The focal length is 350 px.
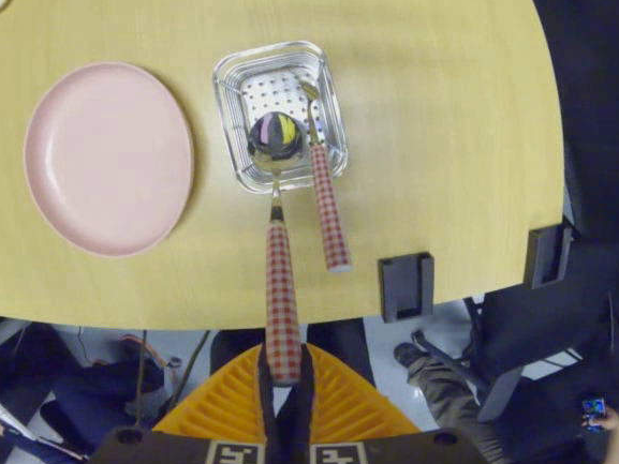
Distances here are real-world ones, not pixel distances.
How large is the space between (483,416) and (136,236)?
0.789 m

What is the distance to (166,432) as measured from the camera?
0.074 metres

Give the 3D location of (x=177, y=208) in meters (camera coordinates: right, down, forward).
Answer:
(-0.122, -0.024, 0.305)

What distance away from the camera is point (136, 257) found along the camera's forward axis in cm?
34.2

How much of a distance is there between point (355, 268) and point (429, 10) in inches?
12.25

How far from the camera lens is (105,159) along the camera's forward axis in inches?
11.78

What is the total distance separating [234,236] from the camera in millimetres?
335

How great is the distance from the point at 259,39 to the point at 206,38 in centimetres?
5.1

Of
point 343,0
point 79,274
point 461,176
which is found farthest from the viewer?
point 79,274

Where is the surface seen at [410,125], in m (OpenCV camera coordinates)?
(0.094, -0.111, 0.297)

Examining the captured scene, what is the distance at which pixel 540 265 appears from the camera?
13.12 inches

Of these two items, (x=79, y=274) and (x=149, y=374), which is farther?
(x=149, y=374)

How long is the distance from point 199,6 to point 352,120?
20.0 cm

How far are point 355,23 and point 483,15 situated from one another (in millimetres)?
143

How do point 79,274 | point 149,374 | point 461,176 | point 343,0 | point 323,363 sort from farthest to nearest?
point 149,374 → point 79,274 → point 461,176 → point 343,0 → point 323,363

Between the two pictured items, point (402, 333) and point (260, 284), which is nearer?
point (260, 284)

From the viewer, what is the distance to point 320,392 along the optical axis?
105mm

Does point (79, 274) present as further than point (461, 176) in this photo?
Yes

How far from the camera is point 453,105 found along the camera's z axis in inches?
11.38

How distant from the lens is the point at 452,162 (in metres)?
0.309

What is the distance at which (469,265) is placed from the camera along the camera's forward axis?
35.1 centimetres

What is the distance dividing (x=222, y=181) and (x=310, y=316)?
0.623 ft

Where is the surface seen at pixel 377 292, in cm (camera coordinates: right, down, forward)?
(7.2, 7.4, 36.1)
